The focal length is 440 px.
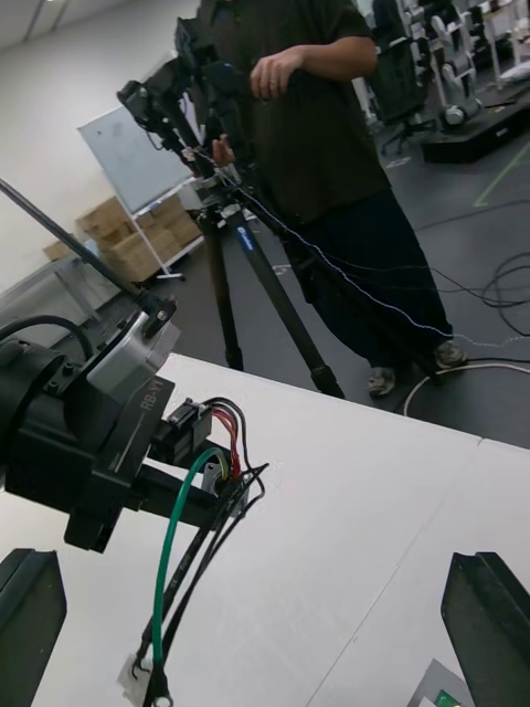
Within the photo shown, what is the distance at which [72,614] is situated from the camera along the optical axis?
586 mm

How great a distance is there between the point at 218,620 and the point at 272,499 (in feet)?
0.523

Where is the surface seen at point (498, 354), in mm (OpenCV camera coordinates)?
(920, -2, 1657)

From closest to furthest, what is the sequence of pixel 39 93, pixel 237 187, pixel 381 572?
pixel 381 572
pixel 237 187
pixel 39 93

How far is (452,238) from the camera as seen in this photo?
256.8 centimetres

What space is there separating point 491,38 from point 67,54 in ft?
13.665

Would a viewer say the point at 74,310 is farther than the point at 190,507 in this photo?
Yes

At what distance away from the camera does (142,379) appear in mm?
221

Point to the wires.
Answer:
(162, 574)

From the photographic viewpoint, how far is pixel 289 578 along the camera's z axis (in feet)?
1.576

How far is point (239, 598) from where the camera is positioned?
1.605ft

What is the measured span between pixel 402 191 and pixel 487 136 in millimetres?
704

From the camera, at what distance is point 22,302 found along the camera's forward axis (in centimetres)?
441.9

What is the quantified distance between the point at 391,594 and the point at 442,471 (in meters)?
0.154

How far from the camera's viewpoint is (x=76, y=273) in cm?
480.1

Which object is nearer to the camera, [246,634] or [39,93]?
[246,634]

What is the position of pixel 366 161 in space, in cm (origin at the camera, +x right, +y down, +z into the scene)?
(29.5, -53.1, 118.9)

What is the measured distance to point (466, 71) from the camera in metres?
3.537
